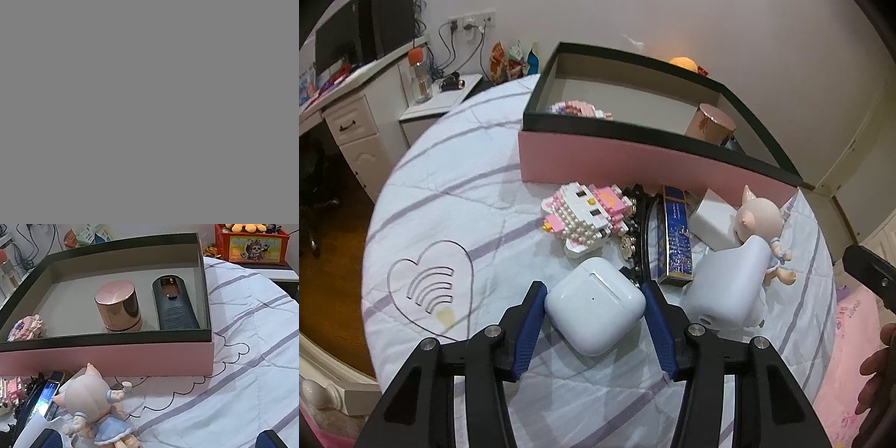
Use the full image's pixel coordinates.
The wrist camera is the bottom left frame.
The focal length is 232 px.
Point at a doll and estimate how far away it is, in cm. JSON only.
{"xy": [98, 409], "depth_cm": 17.5}
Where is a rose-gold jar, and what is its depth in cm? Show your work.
Pixel: (119, 310)
Edges: (98, 311), (137, 302)
Size in the image = sqrt((137 - 98)^2 + (311 - 302)^2) = 40 px
Physical size: about 4.4 cm
Distance from the camera = focal length * physical size / size in the image = 232 * 4.4 / 40 = 25.5 cm
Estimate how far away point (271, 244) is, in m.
0.844
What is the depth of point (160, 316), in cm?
27.2
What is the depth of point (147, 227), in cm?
104.1
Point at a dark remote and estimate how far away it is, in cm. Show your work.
Pixel: (173, 305)
Edges: (156, 307), (190, 300)
Size in the image = sqrt((190 - 156)^2 + (307 - 300)^2) = 35 px
Physical size: about 4.3 cm
Distance from the camera = focal length * physical size / size in the image = 232 * 4.3 / 35 = 28.5 cm
